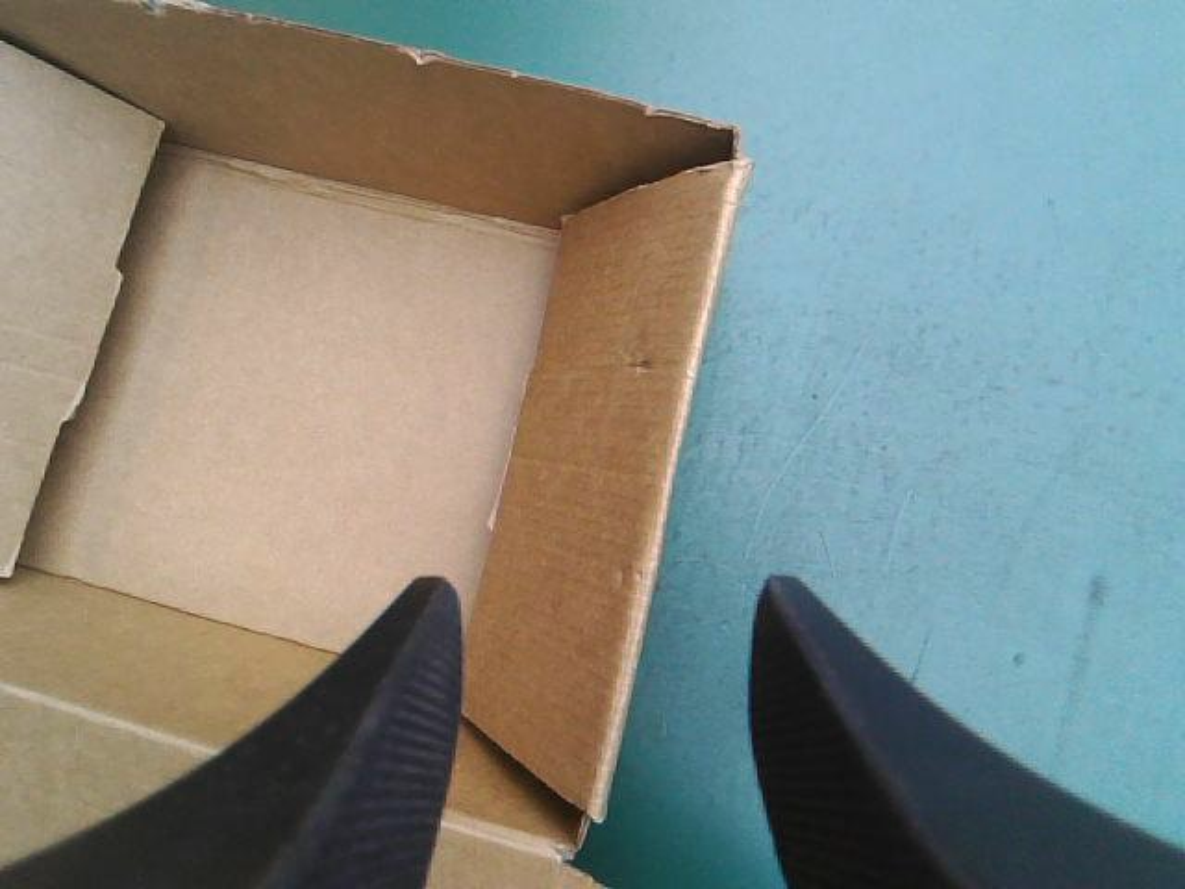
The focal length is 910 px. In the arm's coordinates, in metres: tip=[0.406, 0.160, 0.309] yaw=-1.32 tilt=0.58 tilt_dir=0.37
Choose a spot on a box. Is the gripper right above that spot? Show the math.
Box: at (397, 347)
Going straight down, the gripper lands at: (625, 624)
Error right in the picture ≈ -0.088 m
Error up in the picture ≈ 0.095 m
Picture right, in the arm's axes = (cos(yaw), sin(yaw)) = (cos(-1.32), sin(-1.32)) = (0.248, -0.969)
Picture up, in the arm's axes = (-sin(yaw), cos(yaw)) = (0.969, 0.248)
Move = error right × picture right + error up × picture up = -0.088 × (0.248, -0.969) + 0.095 × (0.969, 0.248) = (0.070, 0.109) m
Target = tip + move = (0.406, 0.160) + (0.070, 0.109) = (0.476, 0.269) m
Distance to move = √(0.070² + 0.109²) = 0.130 m
Lined up (within 0.02 m)? 0.130 ≥ 0.02, so no
